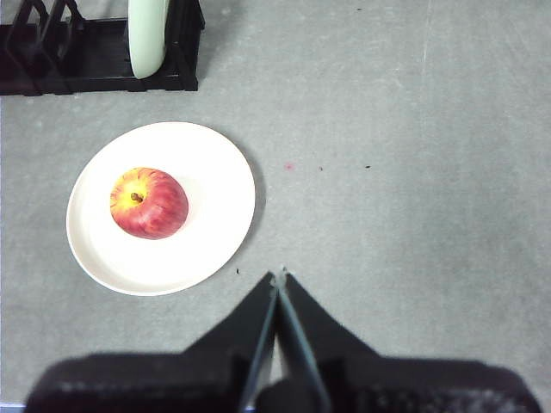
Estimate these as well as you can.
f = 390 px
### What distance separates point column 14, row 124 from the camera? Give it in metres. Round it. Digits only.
0.50

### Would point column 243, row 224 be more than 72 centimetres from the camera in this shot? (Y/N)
N

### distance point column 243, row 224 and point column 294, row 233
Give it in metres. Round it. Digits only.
0.06

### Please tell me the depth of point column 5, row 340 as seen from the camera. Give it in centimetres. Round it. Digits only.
39

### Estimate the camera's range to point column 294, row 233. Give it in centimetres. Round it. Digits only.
42

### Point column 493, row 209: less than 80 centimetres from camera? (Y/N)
Y

